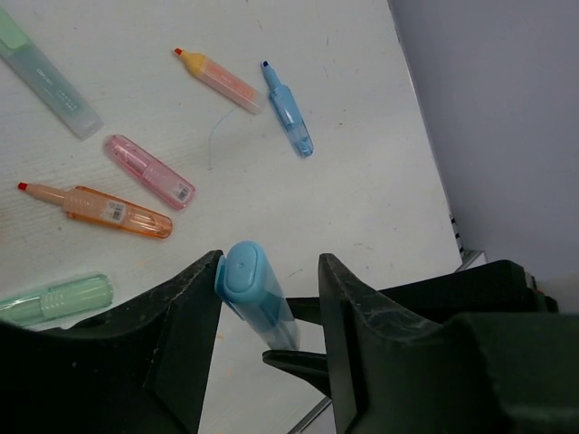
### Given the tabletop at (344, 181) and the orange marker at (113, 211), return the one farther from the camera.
tabletop

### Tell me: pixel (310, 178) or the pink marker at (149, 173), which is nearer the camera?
pink marker at (149, 173)

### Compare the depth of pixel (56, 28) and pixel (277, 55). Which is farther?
pixel (277, 55)

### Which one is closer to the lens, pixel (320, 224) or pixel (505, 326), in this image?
pixel (505, 326)

